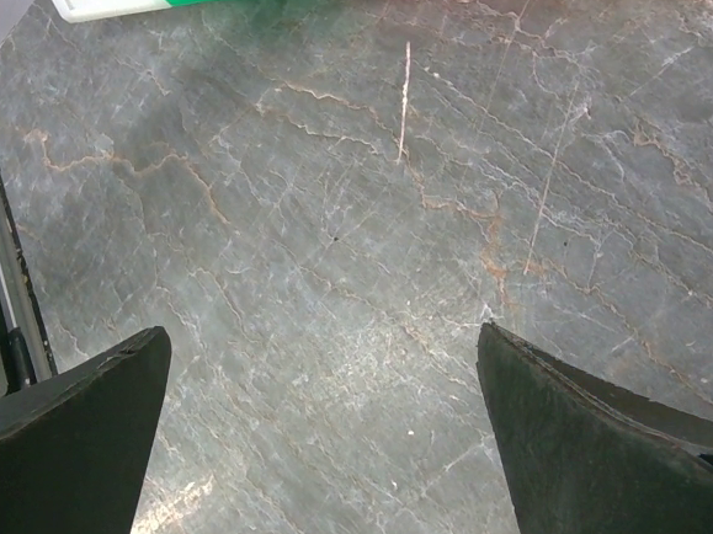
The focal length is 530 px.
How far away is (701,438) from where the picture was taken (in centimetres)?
7.5

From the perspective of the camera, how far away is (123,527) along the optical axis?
0.112 m

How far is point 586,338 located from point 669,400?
0.123 feet

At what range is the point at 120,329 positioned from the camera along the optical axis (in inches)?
14.17

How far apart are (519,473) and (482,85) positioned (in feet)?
0.684

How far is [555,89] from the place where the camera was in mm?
258

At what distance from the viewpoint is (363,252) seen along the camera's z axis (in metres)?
0.287

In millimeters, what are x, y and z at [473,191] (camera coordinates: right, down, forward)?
(57, -37, 266)

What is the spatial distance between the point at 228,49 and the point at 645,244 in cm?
28.4

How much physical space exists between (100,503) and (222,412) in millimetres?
214

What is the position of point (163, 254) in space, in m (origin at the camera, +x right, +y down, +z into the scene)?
(-0.131, -0.009, 0.354)

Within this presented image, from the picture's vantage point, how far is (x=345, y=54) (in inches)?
12.43

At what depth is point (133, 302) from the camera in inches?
14.12

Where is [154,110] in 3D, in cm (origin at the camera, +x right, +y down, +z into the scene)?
(-14.9, -11.6, 38.4)

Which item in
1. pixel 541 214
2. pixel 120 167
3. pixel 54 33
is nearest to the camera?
pixel 541 214

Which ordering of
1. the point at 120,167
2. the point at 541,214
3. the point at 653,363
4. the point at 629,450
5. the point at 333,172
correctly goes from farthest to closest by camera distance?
the point at 120,167 > the point at 333,172 > the point at 541,214 > the point at 653,363 > the point at 629,450

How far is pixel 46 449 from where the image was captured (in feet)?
0.268

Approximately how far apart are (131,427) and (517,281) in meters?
0.184

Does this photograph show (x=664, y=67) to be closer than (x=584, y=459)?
No

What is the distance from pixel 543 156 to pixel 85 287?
32.4 cm

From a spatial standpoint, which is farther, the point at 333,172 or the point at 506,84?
the point at 333,172

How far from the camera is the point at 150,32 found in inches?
15.85

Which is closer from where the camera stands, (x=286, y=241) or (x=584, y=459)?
(x=584, y=459)
